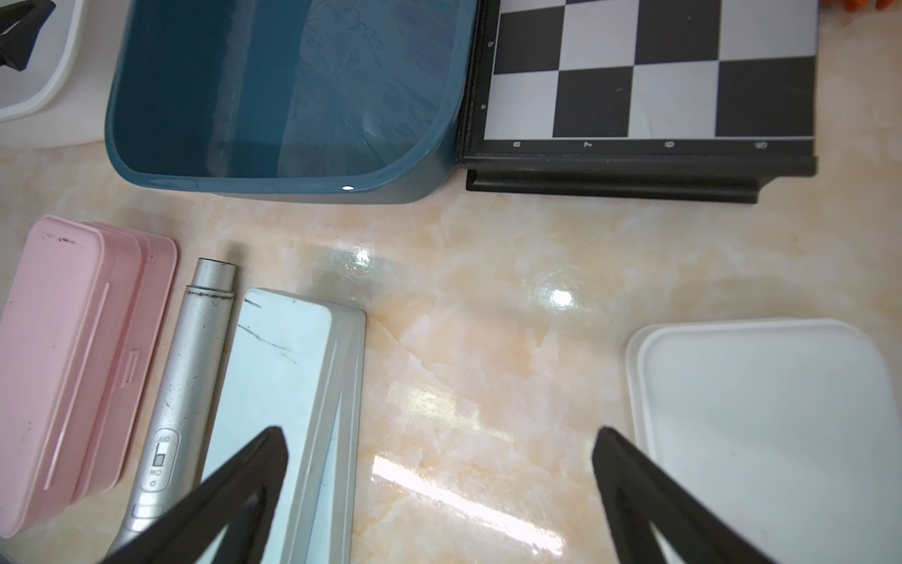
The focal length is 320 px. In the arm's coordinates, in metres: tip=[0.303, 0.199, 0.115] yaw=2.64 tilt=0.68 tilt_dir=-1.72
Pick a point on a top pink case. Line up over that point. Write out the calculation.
Top pink case: at (82, 312)
Going straight down, the gripper lands at: (488, 389)
Offset right in the image ≈ -0.274 m
Offset up in the image ≈ 0.042 m
Image right, in the arm's axes = (cos(yaw), sin(yaw)) = (cos(2.64), sin(2.64)) = (-0.877, 0.481)
Image up, in the arm's axes = (-sin(yaw), cos(yaw)) = (-0.481, -0.877)
Move = offset right · image right + offset up · image up = -0.274 · (-0.877, 0.481) + 0.042 · (-0.481, -0.877) = (0.220, -0.169) m
New position = tip + move = (0.303, 0.199) + (0.220, -0.169) = (0.523, 0.030) m
Length of the move = √(0.220² + (-0.169)²) = 0.277 m
Lined up before the move (within 0.02 m)? 0.277 ≥ 0.02, so no
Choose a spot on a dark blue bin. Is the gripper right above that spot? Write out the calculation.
Dark blue bin: at (289, 100)
Going straight down, the gripper lands at: (488, 389)
Offset right in the image ≈ -0.158 m
Offset up in the image ≈ 0.204 m
Image right, in the arm's axes = (cos(yaw), sin(yaw)) = (cos(2.64), sin(2.64)) = (-0.877, 0.481)
Image up, in the arm's axes = (-sin(yaw), cos(yaw)) = (-0.481, -0.877)
Move = offset right · image right + offset up · image up = -0.158 · (-0.877, 0.481) + 0.204 · (-0.481, -0.877) = (0.040, -0.255) m
New position = tip + move = (0.303, 0.199) + (0.040, -0.255) = (0.343, -0.056) m
Length of the move = √(0.040² + (-0.255)²) = 0.258 m
Lined up (within 0.02 m)? 0.258 ≥ 0.02, so no
